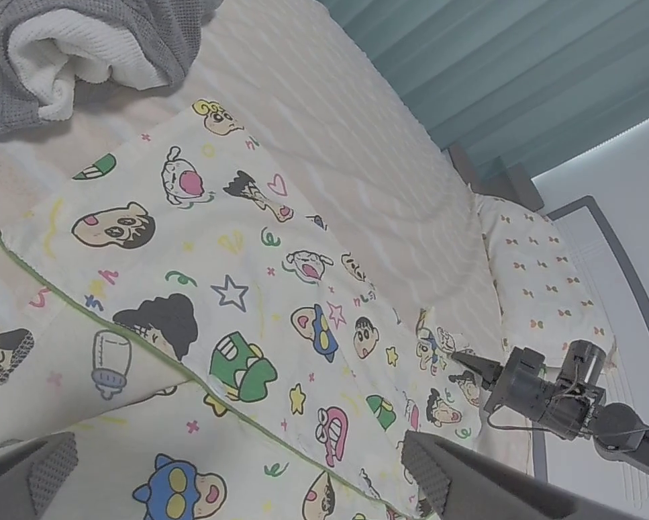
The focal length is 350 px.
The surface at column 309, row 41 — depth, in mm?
approx. 686mm
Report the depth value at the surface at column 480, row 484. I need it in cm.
approx. 6.3cm
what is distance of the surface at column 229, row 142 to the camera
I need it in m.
approx. 0.291m
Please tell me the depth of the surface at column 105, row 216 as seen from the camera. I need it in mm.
approx. 183mm
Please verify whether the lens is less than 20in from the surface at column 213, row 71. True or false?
true
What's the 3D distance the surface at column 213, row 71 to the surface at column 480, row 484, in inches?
approx. 16.2in
